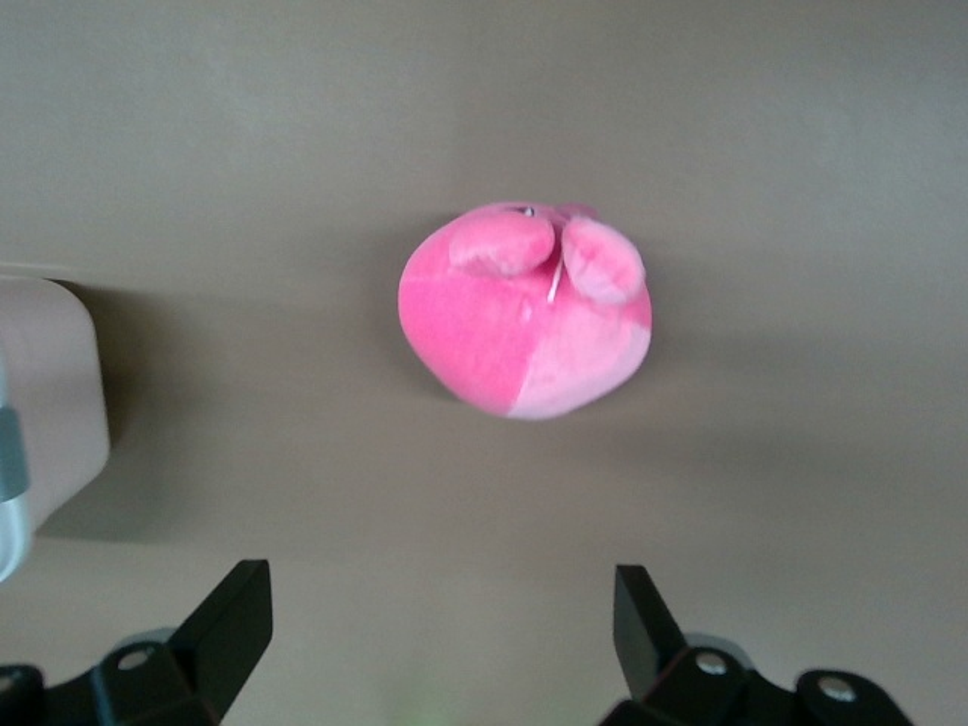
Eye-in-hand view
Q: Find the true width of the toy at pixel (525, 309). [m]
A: 0.174 m
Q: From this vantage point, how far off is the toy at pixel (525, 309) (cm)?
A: 35.8 cm
